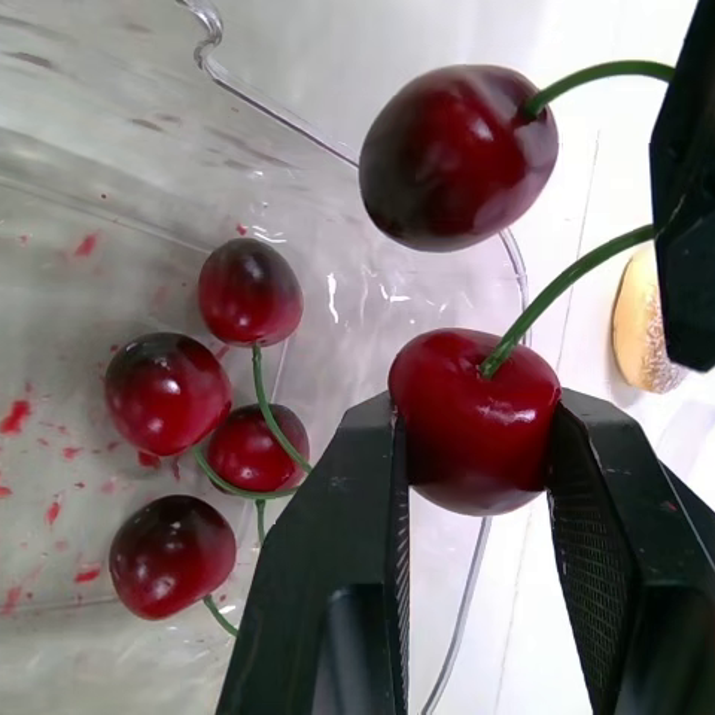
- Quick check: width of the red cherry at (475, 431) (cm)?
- 2.3 cm
